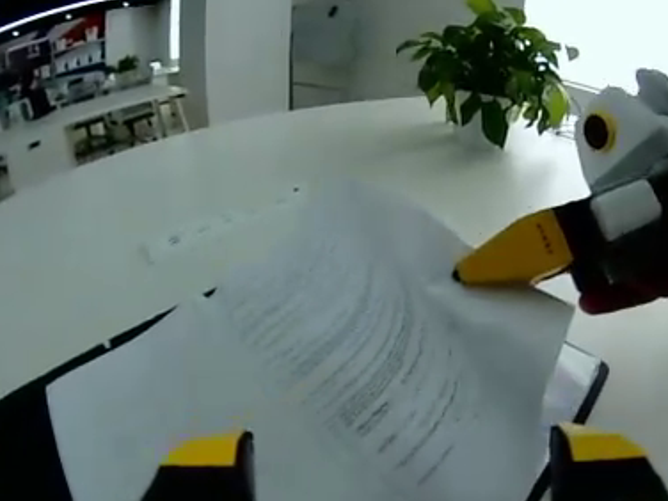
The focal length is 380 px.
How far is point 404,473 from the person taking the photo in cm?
18.5

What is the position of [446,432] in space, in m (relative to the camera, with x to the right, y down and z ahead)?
(0.066, 0.113, 0.204)

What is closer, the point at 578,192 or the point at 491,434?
the point at 491,434

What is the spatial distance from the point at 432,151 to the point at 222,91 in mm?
2299

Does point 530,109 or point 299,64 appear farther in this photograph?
point 299,64

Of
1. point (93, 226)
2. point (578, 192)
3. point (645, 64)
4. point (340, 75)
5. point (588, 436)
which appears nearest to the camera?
point (588, 436)

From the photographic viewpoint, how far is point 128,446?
0.20 meters

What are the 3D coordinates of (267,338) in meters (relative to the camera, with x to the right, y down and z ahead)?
(-0.053, 0.067, 0.284)

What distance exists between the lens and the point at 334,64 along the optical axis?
119.96 inches

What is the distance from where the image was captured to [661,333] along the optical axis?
26.3 cm

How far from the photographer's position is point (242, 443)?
9.8 centimetres

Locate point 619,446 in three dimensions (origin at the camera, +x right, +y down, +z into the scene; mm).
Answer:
(72, 52, 66)

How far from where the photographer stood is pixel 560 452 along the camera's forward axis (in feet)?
0.25

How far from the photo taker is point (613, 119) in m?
0.16

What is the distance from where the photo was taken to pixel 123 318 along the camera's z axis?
1.040 ft

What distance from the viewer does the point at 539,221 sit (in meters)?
0.13

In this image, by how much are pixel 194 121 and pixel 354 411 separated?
9.811 ft

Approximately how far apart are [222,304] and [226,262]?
84 mm

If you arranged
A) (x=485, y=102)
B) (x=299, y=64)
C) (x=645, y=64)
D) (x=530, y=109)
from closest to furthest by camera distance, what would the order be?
(x=485, y=102) → (x=530, y=109) → (x=645, y=64) → (x=299, y=64)

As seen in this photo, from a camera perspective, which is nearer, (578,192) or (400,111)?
(578,192)

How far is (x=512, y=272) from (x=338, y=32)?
3.32m

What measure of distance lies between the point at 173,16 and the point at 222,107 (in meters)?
4.68

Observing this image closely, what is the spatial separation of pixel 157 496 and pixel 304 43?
370.0cm
